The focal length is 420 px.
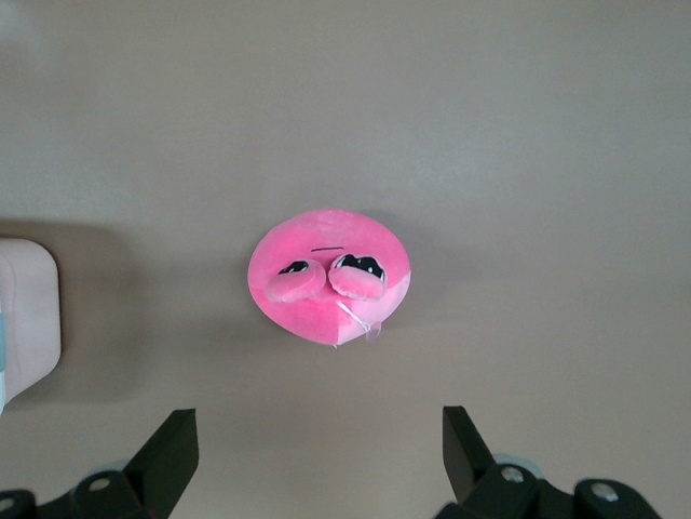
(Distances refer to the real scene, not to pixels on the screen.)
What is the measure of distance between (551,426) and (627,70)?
47.8cm

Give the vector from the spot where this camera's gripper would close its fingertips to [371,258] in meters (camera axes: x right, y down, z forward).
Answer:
(0.034, -0.062, 0.250)

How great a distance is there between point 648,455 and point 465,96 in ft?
1.83

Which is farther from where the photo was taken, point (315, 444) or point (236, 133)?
point (315, 444)

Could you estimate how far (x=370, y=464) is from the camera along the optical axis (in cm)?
59.5

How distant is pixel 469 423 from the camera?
14.6 cm

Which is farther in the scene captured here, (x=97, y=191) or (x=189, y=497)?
(x=189, y=497)

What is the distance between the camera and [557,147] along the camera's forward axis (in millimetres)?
532

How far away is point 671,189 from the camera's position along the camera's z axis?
534mm

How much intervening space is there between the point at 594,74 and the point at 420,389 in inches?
18.35

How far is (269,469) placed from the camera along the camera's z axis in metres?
0.60

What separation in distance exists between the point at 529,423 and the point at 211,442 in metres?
0.45

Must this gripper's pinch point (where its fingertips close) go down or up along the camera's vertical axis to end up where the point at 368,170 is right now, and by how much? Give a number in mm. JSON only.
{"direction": "up", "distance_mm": 177}

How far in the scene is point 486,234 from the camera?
549 mm

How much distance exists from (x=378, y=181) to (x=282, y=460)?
416mm

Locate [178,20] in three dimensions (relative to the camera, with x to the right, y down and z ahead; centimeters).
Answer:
(-21.5, -30.5, 52.4)

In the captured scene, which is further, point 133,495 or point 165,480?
point 165,480

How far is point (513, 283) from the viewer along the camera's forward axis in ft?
1.82

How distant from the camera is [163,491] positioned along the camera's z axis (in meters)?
0.13

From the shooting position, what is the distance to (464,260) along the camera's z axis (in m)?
0.55

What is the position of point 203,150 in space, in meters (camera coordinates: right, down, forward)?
(-0.189, -0.144, 0.545)

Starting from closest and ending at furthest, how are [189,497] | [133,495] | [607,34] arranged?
[133,495], [607,34], [189,497]

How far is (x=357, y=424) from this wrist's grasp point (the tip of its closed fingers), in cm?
45.8

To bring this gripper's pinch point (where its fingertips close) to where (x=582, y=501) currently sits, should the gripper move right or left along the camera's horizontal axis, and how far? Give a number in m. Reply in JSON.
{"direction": "right", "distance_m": 0.064}

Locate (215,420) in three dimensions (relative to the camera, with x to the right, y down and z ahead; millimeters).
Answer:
(-189, 226, 593)

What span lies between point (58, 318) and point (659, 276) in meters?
0.81

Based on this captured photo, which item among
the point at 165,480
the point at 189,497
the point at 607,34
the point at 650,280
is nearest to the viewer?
the point at 165,480
